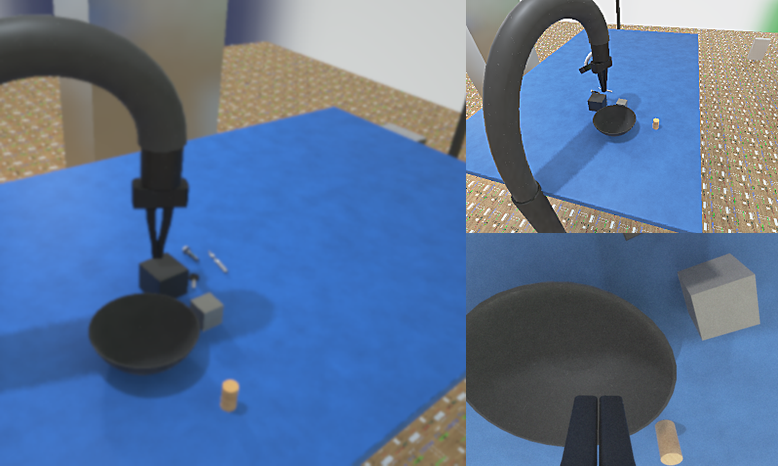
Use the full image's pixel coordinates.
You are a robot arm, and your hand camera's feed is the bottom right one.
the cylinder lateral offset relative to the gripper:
Right 8.0cm.
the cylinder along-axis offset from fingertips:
11.7cm.
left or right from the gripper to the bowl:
Left.
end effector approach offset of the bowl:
14.6cm.
